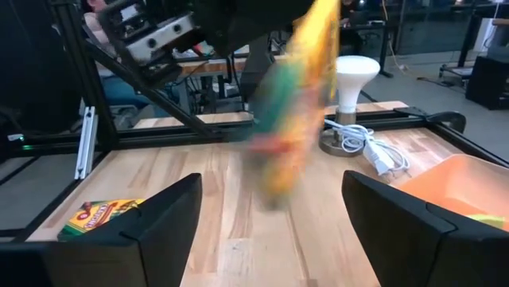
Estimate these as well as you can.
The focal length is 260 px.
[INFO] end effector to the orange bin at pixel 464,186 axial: 21.7 centimetres
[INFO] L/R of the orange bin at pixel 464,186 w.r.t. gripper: right
